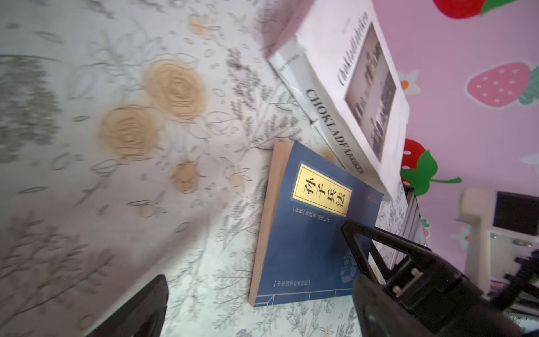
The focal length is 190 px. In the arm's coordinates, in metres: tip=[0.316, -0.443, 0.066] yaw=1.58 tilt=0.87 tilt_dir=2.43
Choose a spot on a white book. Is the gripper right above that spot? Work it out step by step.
White book: pixel (328, 54)
Where the gripper would land: (213, 262)
Gap right in the image: about 0.094 m
Gap up in the image: about 0.173 m
Image right, in the arm's axes = (cos(yaw), sin(yaw)) = (cos(1.58), sin(1.58)) = (-0.009, 1.000)
Image up, in the arm's axes = (-sin(yaw), cos(yaw)) = (-1.000, -0.009)
Move = gap right * image right + gap up * image up = 0.094 * (-0.009, 1.000) + 0.173 * (-1.000, -0.009) = (-0.174, 0.092) m
Target = tip + move = (0.316, -0.443) + (-0.174, 0.092) = (0.142, -0.351) m
Length of the move = sqrt((-0.174)^2 + 0.092^2) = 0.197 m
Lined up (within 0.02 m)? 0.197 >= 0.02, so no
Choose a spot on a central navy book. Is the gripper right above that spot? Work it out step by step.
Central navy book: pixel (306, 267)
Where the gripper would land: (213, 262)
Gap right in the image: about 0.092 m
Gap up in the image: about -0.018 m
Image right, in the arm's axes = (cos(yaw), sin(yaw)) = (cos(1.58), sin(1.58)) = (-0.009, 1.000)
Image up, in the arm's axes = (-sin(yaw), cos(yaw)) = (-1.000, -0.009)
Move = gap right * image right + gap up * image up = 0.092 * (-0.009, 1.000) + (-0.018) * (-1.000, -0.009) = (0.017, 0.092) m
Target = tip + move = (0.316, -0.443) + (0.017, 0.092) = (0.333, -0.351) m
Length of the move = sqrt(0.017^2 + 0.092^2) = 0.094 m
Lined up (within 0.02 m)? 0.094 >= 0.02, so no
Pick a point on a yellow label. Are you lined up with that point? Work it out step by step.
Yellow label: pixel (317, 190)
Where the gripper would land: (213, 262)
Gap right in the image: about 0.097 m
Gap up in the image: about 0.051 m
Image right, in the arm's axes = (cos(yaw), sin(yaw)) = (cos(1.58), sin(1.58)) = (-0.009, 1.000)
Image up, in the arm's axes = (-sin(yaw), cos(yaw)) = (-1.000, -0.009)
Move = gap right * image right + gap up * image up = 0.097 * (-0.009, 1.000) + 0.051 * (-1.000, -0.009) = (-0.052, 0.097) m
Target = tip + move = (0.316, -0.443) + (-0.052, 0.097) = (0.264, -0.346) m
Length of the move = sqrt((-0.052)^2 + 0.097^2) = 0.110 m
Lined up (within 0.02 m)? 0.110 >= 0.02, so no
